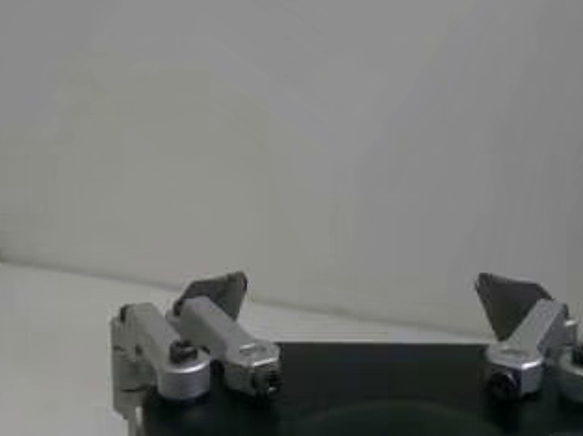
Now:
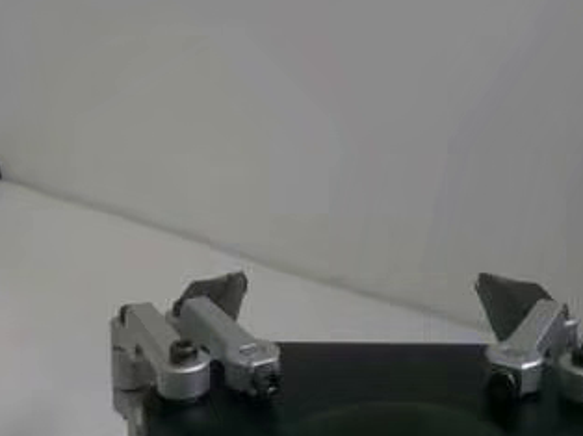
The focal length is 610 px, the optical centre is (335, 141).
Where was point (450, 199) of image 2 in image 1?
[433, 219]
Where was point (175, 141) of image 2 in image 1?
[163, 201]
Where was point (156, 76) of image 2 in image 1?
[137, 141]
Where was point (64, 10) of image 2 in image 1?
[37, 89]
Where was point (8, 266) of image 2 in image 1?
[18, 348]
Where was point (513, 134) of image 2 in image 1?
[483, 150]
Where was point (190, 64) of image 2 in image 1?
[167, 124]
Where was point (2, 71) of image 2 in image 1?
out of view
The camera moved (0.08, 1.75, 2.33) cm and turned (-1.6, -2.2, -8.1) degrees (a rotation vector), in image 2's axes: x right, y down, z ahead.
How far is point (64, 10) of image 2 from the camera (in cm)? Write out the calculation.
Match in image 1: (37, 89)
Lens distortion: small
Without the rotation = (37, 89) rotated by (1.6, 2.2, 8.1) degrees = (76, 34)
Disparity in y = 34 - 10 = 24 px
Pixels from centre = 34 - 141 = -107 px
Depth = (focal length * move down - pixels from centre * move ahead) / disparity = (610 * 1.75 - (-107) * 2.33) / 24 = (1067.5 - (-249.31)) / 24 = 1316.81 / 24 = 54.9 cm
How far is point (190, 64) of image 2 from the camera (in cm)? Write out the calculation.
Match in image 1: (167, 124)
Lens distortion: small
Without the rotation = (167, 124) rotated by (1.6, 2.2, 8.1) degrees = (197, 86)
Disparity in y = 86 - 64 = 22 px
Pixels from centre = 86 - 141 = -55 px
Depth = (focal length * move down - pixels from centre * move ahead) / disparity = (610 * 1.75 - (-55) * 2.33) / 22 = (1067.5 - (-128.15)) / 22 = 1195.65 / 22 = 54.3 cm
